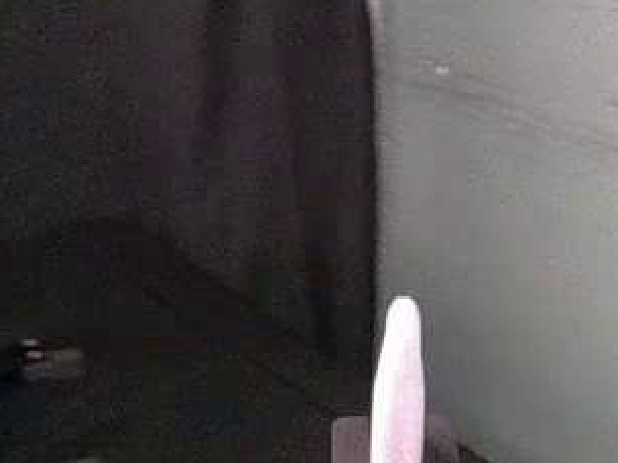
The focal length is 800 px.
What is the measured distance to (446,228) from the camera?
97.5cm

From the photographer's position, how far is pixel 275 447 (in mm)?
626

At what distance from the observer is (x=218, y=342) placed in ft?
2.452

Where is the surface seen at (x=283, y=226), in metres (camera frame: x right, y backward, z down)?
(-0.032, -1.044, -0.009)

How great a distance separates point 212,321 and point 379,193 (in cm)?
35.0

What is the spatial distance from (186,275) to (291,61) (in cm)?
28.4

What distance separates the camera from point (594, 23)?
738 millimetres

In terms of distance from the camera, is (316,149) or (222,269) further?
(222,269)

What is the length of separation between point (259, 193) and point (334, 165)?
0.340 ft

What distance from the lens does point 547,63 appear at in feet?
2.601

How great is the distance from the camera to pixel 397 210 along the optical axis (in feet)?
3.379

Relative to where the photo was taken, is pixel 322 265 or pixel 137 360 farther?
pixel 322 265

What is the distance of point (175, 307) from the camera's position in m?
0.803

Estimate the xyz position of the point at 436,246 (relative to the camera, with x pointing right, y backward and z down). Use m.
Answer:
(0.158, -0.998, 0.017)

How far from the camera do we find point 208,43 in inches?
35.92

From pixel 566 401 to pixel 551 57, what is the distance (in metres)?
0.392

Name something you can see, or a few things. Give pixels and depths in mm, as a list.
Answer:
- spoon (397, 435): 147 mm

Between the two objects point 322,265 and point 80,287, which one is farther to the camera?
point 322,265
